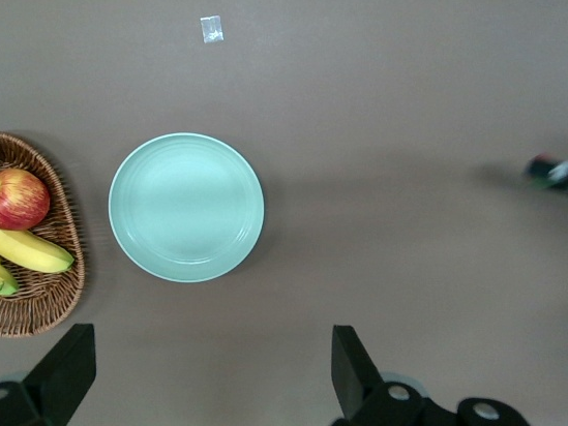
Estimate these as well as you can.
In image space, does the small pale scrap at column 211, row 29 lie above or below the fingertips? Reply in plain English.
In the picture, the small pale scrap at column 211, row 29 is above the fingertips.

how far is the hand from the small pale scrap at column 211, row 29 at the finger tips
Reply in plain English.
The distance separating the small pale scrap at column 211, row 29 from the fingertips is 40.8 centimetres.

